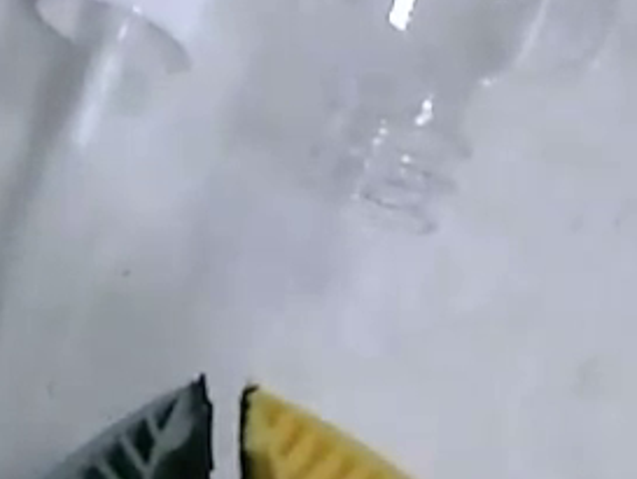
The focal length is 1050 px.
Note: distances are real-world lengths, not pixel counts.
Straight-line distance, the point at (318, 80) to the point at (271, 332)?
It comes to 40 mm.
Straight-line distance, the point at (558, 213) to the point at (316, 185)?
It comes to 37 mm.
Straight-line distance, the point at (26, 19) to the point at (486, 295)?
It comes to 85 mm.
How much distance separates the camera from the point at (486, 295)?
Close to 157 mm.
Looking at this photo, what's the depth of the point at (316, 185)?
Approximately 161 mm.
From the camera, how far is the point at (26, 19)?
I'd say 168 mm.
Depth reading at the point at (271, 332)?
I'd say 157 mm.
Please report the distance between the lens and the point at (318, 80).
Around 165 mm.
